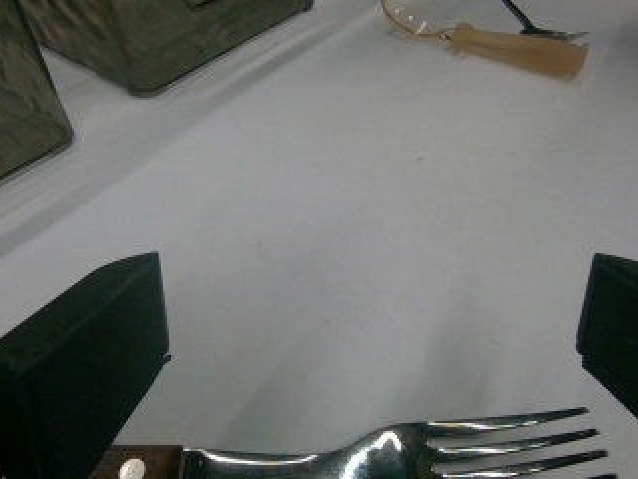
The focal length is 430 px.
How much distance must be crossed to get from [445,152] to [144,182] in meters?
0.133

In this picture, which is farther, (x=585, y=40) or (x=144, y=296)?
(x=585, y=40)

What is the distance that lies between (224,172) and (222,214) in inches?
0.94

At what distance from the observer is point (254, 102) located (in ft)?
0.704

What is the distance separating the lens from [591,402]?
0.423ft

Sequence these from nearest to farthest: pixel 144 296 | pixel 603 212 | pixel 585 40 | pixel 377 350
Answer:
pixel 144 296, pixel 377 350, pixel 603 212, pixel 585 40

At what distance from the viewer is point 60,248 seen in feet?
0.500

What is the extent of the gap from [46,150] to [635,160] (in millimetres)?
270

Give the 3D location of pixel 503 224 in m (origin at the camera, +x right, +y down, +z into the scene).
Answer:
(0.076, -0.006, 0.174)

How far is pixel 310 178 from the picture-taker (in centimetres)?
18.3

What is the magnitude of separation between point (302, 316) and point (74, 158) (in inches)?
4.68

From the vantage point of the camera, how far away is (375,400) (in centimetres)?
12.5

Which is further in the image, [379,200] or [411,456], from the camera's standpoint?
[379,200]

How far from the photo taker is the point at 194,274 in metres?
0.149

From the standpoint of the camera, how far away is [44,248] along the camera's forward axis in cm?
15.2

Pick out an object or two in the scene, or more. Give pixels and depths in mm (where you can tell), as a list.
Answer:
- tan-handled utensil (513, 48): 253 mm
- brown handle (152, 464)

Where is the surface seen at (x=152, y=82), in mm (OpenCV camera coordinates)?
(-79, -75, 207)

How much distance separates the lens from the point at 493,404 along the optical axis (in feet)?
0.416
